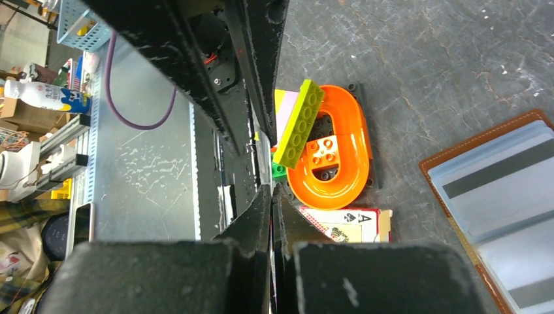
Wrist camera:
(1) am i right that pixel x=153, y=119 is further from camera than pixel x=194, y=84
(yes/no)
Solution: Yes
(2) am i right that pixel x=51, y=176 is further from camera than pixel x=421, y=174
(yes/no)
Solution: Yes
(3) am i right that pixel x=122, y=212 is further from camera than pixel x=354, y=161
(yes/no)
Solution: Yes
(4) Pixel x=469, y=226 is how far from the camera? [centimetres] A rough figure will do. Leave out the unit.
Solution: 24
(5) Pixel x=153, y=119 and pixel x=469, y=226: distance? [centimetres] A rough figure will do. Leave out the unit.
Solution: 54
